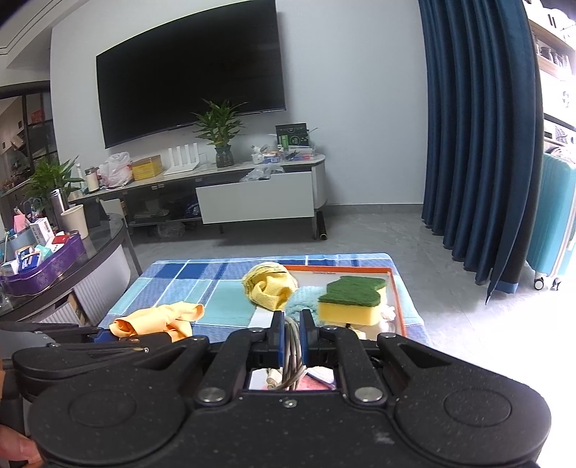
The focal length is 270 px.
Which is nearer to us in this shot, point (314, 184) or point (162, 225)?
point (314, 184)
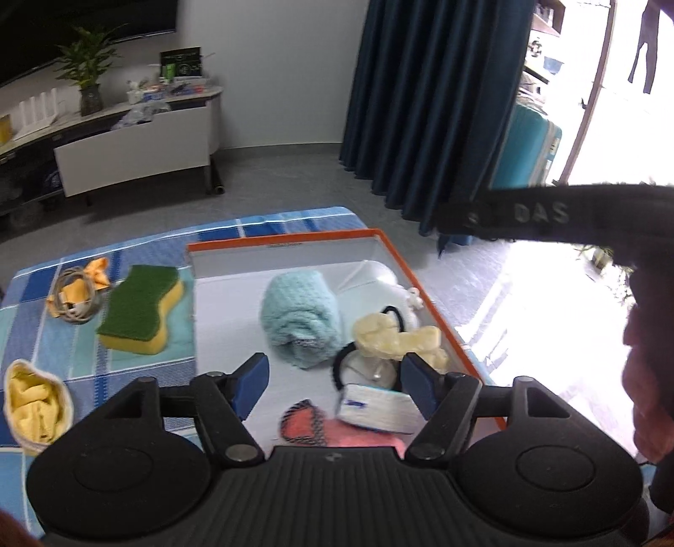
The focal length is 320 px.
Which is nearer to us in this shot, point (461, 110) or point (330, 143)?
point (461, 110)
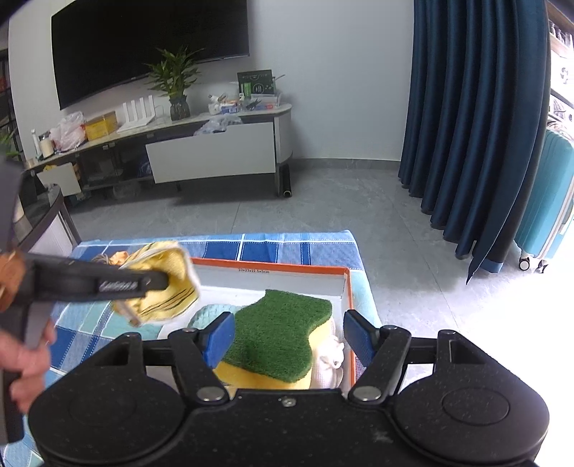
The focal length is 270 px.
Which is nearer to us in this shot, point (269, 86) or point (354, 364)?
point (354, 364)
